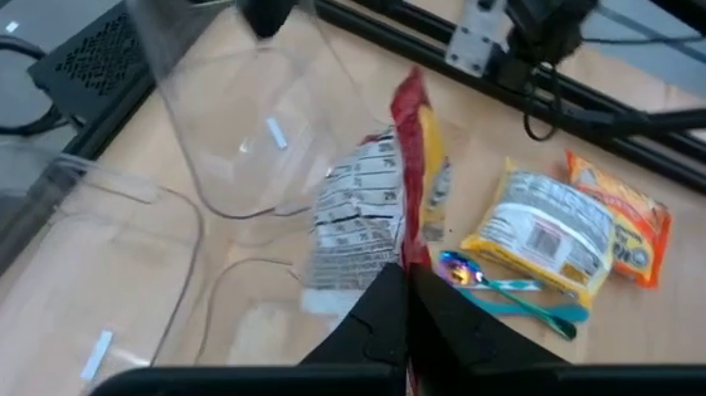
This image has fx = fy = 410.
- Who's closer to the camera, pixel (44, 123) or pixel (171, 89)? Reply in plain English.
- Closer: pixel (171, 89)
- closer to camera: pixel (617, 382) or pixel (522, 131)? Reply in plain English.
- Pixel (617, 382), I think.
- whats closer to the camera pixel (110, 371) or pixel (364, 38)
Reply in plain English.
- Pixel (110, 371) is nearer.
- Checking: how far is pixel (171, 89) from pixel (110, 371)? Reply in plain English.
- Straight line: 285 millimetres.
- Measure pixel (44, 123) to pixel (522, 131), straight line. Reply in plain English.
- My estimate is 1377 millimetres.
- how far pixel (44, 3) from pixel (364, 38)
Reply in plain English.
- Straight line: 1502 millimetres.
- If I'm looking through this camera, how far away is pixel (44, 3)? Reply in plain English.
- Somewhere near 1448 millimetres.
